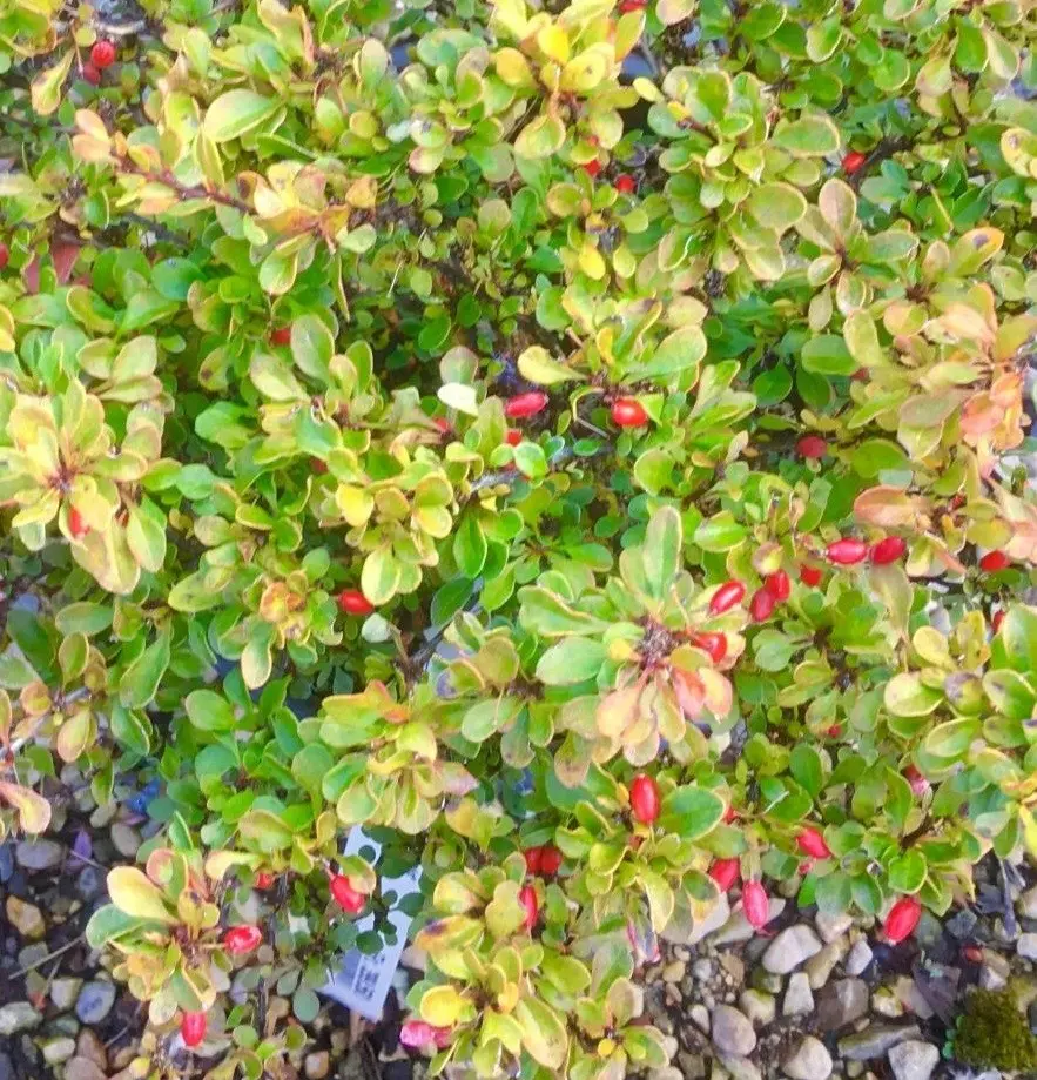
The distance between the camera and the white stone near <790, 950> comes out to 42.1 cm.
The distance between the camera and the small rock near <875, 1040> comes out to 41.4 cm.
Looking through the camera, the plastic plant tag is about 39.9 cm away.
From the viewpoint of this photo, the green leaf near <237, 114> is 31.0 cm away.
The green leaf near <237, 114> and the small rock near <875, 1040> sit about 27.4 cm from each other.
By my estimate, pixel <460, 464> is 29.3 cm from the camera.
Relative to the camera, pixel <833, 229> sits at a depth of 30.8 cm.
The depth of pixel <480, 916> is 29.5 cm.
